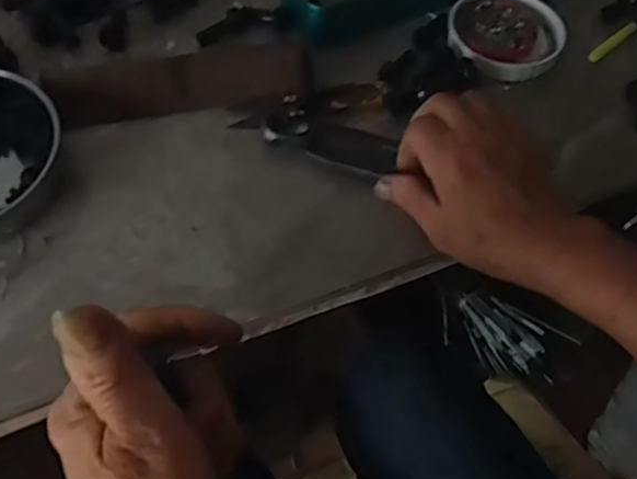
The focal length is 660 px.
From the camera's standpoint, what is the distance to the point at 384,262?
408mm

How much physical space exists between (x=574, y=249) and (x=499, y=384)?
2.862 feet

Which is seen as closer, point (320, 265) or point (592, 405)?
point (320, 265)

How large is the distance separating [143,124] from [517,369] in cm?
93.5

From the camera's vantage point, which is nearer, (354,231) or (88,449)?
(88,449)

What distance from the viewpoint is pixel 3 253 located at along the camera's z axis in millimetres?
407

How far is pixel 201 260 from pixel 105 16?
9.56 inches

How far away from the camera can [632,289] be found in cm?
33.6

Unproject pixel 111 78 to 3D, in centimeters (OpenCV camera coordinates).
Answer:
(-14.2, -10.9, 46.8)

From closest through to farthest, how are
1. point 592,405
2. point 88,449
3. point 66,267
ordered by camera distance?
point 88,449, point 66,267, point 592,405

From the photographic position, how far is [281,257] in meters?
0.411

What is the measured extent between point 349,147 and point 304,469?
626 mm

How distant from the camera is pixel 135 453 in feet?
0.753

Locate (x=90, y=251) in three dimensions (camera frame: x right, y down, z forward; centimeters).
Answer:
(-13.9, 0.8, 41.0)

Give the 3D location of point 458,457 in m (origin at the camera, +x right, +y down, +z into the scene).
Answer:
(0.115, 0.180, 0.525)

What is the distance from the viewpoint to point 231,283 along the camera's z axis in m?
0.398

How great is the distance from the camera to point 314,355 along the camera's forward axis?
3.086 feet

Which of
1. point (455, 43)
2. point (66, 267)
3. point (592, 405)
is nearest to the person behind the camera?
point (66, 267)

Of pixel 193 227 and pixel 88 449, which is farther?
pixel 193 227

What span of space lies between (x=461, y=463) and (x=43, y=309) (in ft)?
1.112

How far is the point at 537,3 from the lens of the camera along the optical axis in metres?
0.541

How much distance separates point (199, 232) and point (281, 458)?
616mm

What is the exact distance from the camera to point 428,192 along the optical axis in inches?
15.80
